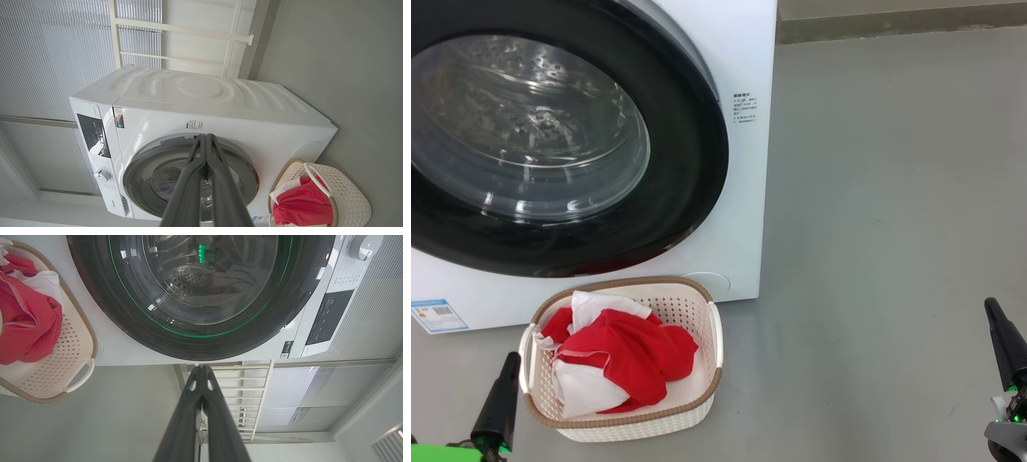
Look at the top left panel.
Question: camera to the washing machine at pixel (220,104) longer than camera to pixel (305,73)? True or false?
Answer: false

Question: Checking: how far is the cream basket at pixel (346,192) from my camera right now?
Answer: approx. 40.1 centimeters

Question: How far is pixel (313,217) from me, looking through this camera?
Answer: approx. 45.7 centimeters

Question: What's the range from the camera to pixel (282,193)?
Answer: approx. 58.1 centimeters

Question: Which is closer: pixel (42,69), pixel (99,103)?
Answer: pixel (99,103)

